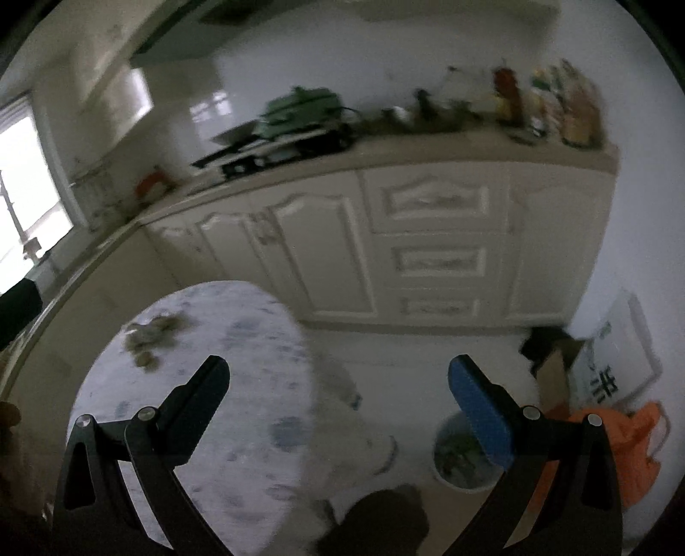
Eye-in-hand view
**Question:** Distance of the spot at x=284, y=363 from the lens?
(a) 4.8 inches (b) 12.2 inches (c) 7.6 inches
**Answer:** b

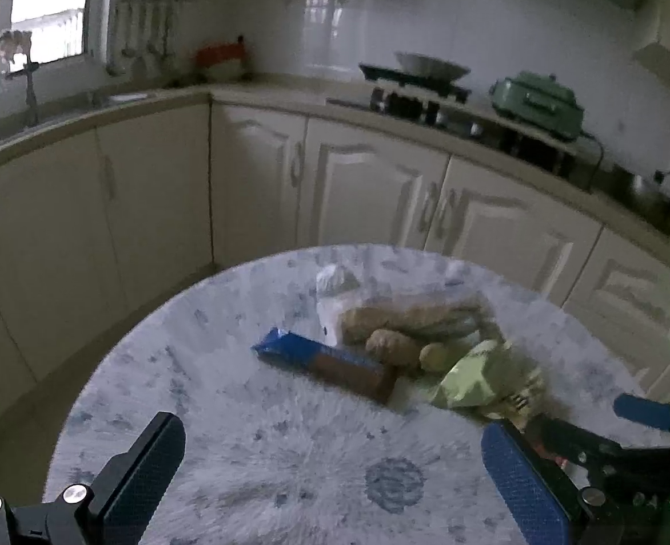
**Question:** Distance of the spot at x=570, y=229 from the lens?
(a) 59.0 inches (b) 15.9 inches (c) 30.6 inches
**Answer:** c

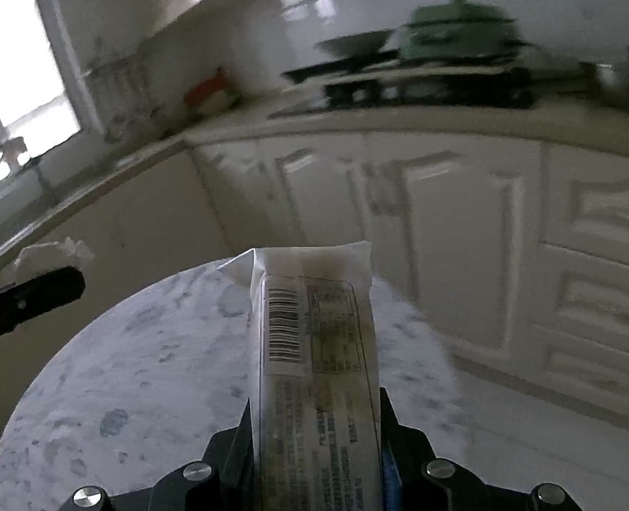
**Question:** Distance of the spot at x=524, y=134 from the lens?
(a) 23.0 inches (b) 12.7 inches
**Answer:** a

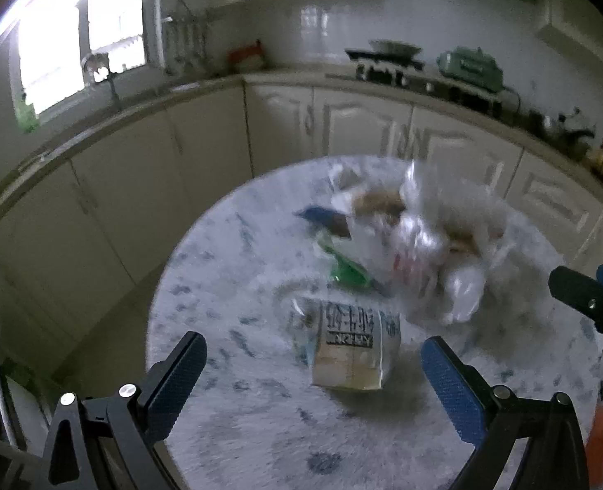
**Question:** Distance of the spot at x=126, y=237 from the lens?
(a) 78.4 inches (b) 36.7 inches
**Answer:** b

